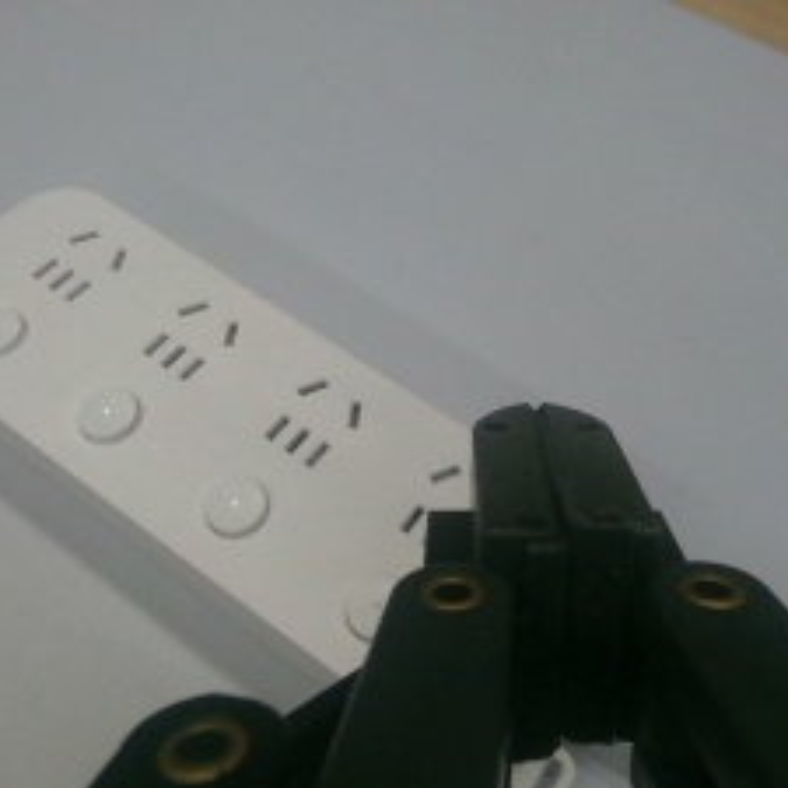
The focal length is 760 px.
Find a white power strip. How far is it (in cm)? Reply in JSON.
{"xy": [183, 422], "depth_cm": 19.4}
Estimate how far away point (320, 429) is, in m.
0.196
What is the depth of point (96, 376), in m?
0.197
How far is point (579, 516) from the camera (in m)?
0.078
